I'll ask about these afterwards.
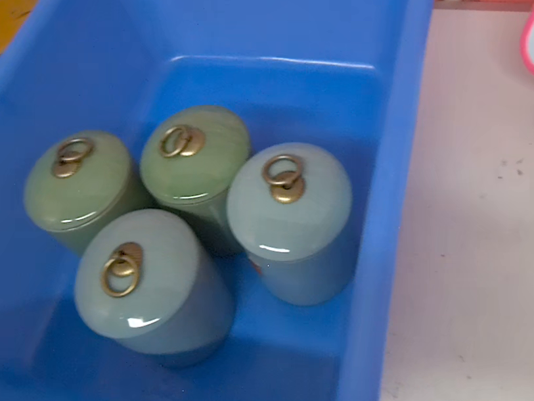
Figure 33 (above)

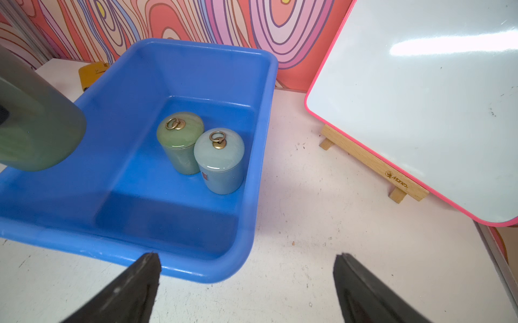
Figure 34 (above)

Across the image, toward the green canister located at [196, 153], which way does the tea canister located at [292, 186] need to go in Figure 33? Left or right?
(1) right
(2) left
2
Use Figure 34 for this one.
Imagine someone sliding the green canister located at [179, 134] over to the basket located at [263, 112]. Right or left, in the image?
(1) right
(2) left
1
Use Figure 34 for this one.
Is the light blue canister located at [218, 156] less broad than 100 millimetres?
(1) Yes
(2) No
1
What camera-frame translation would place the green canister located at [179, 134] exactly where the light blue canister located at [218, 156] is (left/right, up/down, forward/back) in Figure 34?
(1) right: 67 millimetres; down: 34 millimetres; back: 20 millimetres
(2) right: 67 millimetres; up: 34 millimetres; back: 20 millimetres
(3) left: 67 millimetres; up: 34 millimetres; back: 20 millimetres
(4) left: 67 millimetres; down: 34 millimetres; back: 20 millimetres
1
